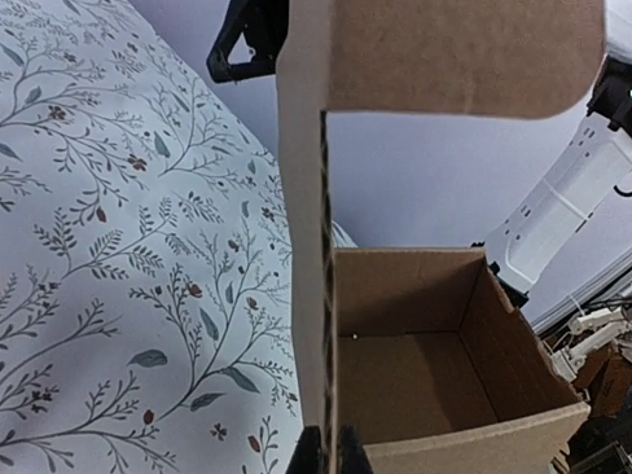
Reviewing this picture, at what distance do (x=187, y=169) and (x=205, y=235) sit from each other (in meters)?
0.077

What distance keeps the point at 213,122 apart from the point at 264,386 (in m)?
0.327

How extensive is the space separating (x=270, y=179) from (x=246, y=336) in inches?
10.08

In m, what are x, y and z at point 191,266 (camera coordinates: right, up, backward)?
(-0.088, -0.021, -0.302)

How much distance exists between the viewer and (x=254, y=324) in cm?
31.7

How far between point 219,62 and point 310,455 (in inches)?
7.94

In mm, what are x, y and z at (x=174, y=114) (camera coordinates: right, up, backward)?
(-146, 124, -424)

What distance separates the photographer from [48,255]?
0.676 ft

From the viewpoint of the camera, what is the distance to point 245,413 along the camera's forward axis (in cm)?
25.1

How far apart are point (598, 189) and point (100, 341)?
0.431m

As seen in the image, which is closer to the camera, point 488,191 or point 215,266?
point 215,266

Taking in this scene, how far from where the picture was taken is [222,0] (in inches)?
22.01

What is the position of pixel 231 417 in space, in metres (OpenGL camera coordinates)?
(-0.050, -0.105, -0.240)

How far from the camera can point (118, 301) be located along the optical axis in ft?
0.751

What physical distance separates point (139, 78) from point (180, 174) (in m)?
0.136

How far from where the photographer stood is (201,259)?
1.040 ft

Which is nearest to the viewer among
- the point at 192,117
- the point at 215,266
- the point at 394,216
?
the point at 215,266

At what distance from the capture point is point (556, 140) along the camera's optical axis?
1.920 feet

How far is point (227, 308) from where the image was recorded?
30.4 centimetres

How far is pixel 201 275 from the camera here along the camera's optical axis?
0.996 feet

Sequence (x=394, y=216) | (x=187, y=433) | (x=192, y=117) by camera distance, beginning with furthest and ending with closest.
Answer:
(x=394, y=216)
(x=192, y=117)
(x=187, y=433)

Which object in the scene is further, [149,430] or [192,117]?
[192,117]

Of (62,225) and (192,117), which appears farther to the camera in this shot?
(192,117)
